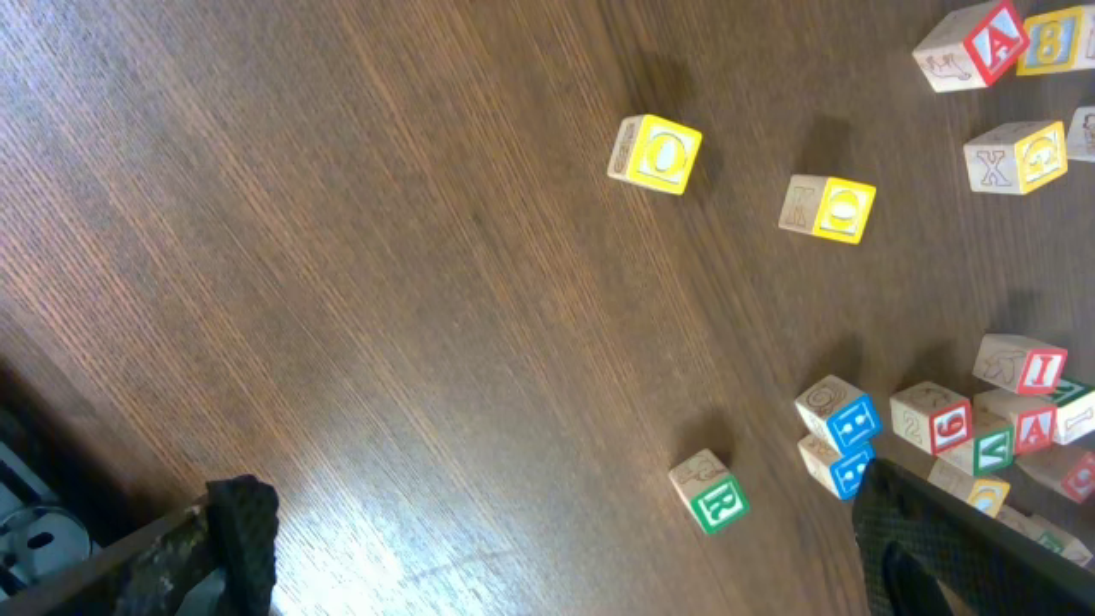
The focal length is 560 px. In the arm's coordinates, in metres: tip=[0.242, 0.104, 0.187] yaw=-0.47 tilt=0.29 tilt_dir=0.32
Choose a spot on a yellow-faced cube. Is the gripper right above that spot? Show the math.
Yellow-faced cube: at (656, 148)
Spot straight below the gripper: (466, 277)
Offset right in the picture ≈ 0.086 m
Offset up in the picture ≈ 0.065 m
Picture right, in the arm's axes = (cos(yaw), sin(yaw)) = (cos(-0.47), sin(-0.47)) = (0.892, -0.453)
Picture up, in the arm's axes = (-sin(yaw), cos(yaw)) = (0.453, 0.892)
Move = offset right × picture right + offset up × picture up = 0.086 × (0.892, -0.453) + 0.065 × (0.453, 0.892) = (0.106, 0.019) m
New position = tip + move = (0.242, 0.104) + (0.106, 0.019) = (0.348, 0.123) m
Length of the move = √(0.106² + 0.019²) = 0.108 m
Lined up (within 0.02 m)? 0.108 ≥ 0.02, so no
